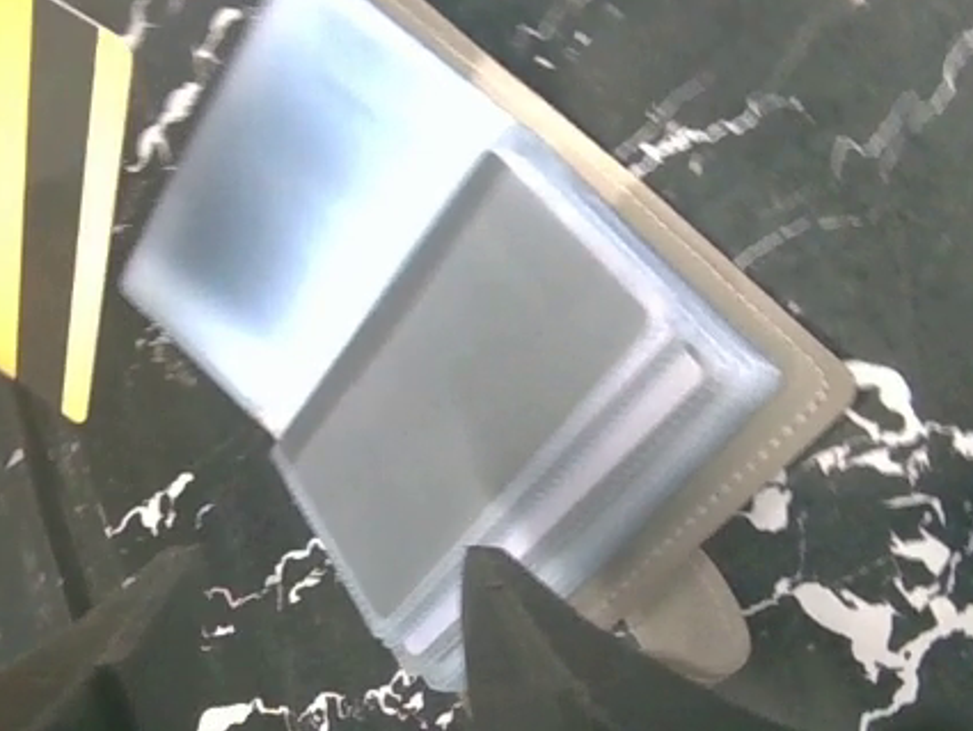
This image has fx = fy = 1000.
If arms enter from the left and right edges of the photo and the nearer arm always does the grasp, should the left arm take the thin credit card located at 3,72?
Yes
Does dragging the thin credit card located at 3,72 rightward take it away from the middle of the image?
No
